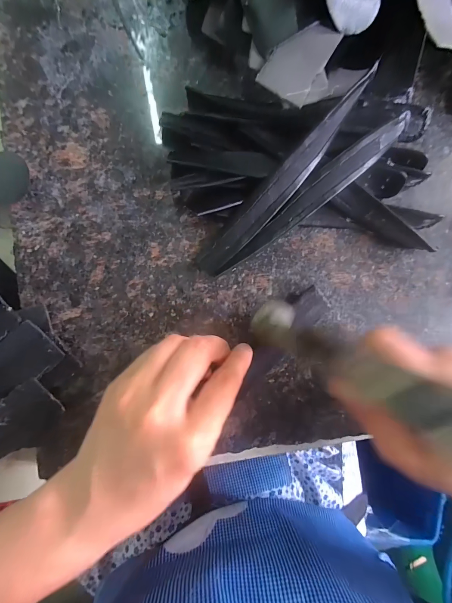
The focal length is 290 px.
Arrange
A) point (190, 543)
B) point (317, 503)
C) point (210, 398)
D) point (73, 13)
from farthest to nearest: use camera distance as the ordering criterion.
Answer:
point (317, 503) > point (190, 543) > point (73, 13) > point (210, 398)

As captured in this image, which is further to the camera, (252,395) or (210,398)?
(252,395)

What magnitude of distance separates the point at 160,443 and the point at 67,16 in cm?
29.4

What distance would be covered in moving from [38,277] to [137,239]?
76mm

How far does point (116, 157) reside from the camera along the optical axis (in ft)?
0.71

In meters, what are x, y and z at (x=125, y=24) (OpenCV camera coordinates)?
(-0.073, -0.201, 0.211)

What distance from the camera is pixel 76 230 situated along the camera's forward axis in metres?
0.21

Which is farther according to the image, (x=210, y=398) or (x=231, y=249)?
(x=231, y=249)

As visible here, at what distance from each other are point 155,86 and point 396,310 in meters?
0.26

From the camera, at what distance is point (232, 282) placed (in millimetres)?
229

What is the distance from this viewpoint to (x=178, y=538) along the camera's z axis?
273 mm

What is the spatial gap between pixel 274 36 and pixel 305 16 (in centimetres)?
2.2

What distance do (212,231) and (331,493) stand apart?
0.34m

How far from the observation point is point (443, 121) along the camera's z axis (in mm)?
244

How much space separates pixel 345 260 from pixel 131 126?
0.644 feet

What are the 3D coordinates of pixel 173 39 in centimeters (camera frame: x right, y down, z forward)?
(-3.9, -19.6, 21.8)

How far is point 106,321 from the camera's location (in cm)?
21.8

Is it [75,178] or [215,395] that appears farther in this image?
[75,178]

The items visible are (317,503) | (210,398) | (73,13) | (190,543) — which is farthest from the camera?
(317,503)

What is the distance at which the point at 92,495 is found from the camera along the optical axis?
0.16 meters

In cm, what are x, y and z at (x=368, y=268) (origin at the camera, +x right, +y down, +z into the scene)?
(11.9, -2.7, 24.2)

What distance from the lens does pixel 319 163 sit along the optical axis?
212 millimetres

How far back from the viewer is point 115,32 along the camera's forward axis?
21.1 cm
